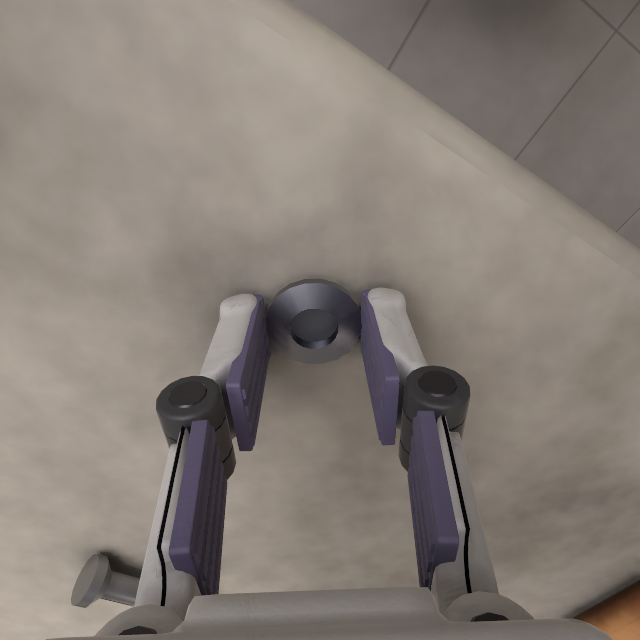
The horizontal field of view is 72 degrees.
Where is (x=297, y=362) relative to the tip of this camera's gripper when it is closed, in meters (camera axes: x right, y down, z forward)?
(-0.006, 0.006, 0.022)

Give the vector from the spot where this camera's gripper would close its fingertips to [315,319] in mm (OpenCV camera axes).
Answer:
(0, -9, 12)

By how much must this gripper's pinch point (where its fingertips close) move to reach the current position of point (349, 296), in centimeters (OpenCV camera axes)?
(1.1, -1.6, 0.4)

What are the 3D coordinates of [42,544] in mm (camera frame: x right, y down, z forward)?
(-133, 108, 213)

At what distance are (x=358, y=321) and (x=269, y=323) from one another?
1.14 inches

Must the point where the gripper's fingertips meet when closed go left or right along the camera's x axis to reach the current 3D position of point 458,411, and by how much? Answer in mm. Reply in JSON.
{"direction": "right", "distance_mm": 32}

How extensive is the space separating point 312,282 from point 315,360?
3.0cm

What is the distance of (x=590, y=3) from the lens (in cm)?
72.7

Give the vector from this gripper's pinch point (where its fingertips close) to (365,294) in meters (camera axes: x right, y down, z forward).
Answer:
(0.016, -0.017, 0.003)

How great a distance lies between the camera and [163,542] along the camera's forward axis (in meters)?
0.073

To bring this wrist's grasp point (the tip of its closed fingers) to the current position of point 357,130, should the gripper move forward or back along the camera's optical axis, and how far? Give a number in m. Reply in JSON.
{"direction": "back", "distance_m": 0.019}

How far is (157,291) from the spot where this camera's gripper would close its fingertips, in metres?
0.053

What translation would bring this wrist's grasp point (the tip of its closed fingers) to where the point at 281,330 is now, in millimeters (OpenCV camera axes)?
(-11, -5, 9)

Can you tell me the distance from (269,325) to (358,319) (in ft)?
0.096

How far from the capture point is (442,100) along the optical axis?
2.616 feet

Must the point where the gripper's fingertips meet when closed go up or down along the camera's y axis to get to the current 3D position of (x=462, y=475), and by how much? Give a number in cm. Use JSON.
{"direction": "down", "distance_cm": 2.3}

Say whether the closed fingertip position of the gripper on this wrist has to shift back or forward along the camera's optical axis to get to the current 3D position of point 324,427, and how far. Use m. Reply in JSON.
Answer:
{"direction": "forward", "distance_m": 0.041}

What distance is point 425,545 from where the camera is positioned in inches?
3.12

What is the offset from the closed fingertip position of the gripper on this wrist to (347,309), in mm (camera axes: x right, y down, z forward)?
(11, -12, 5)

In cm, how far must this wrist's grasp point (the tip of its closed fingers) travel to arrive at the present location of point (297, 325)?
1.6
